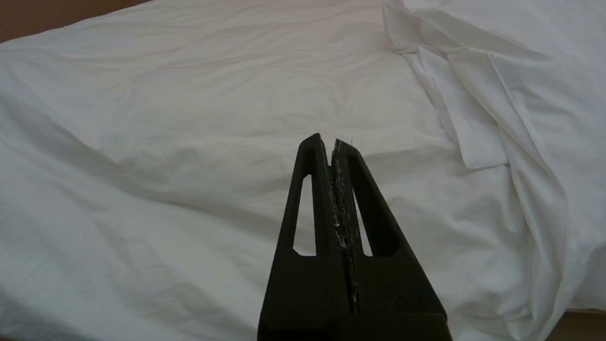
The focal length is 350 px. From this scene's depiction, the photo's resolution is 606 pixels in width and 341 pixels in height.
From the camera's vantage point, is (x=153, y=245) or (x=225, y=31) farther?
(x=225, y=31)

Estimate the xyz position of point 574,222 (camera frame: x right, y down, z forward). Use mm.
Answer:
(256, 49, 319)

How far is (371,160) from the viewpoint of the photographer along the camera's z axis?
363 millimetres

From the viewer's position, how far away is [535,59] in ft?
1.208

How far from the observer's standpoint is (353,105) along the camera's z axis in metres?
0.413

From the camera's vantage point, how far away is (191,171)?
1.263 ft

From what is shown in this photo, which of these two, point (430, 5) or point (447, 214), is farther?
point (430, 5)

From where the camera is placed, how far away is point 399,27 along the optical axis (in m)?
0.532

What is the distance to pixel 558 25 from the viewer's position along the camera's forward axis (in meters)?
0.401

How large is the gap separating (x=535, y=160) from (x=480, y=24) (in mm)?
184

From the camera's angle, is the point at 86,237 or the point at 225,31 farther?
the point at 225,31

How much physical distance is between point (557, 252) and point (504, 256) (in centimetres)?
4.8

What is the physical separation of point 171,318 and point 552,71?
1.620 feet

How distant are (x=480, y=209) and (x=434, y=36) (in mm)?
254

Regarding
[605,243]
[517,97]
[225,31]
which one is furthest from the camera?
[225,31]

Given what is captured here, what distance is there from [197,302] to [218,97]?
0.805ft

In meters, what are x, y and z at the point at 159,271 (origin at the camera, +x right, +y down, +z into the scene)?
(-0.162, 0.115, 0.391)

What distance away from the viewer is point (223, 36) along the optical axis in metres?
0.686

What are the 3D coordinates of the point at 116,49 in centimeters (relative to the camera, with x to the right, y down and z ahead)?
(-32.7, -21.1, 59.7)

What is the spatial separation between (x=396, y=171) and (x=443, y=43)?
0.217 meters

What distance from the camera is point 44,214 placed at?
397 millimetres

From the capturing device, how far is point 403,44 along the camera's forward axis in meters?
0.529

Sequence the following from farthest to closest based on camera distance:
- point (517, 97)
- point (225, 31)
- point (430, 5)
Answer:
point (225, 31), point (430, 5), point (517, 97)
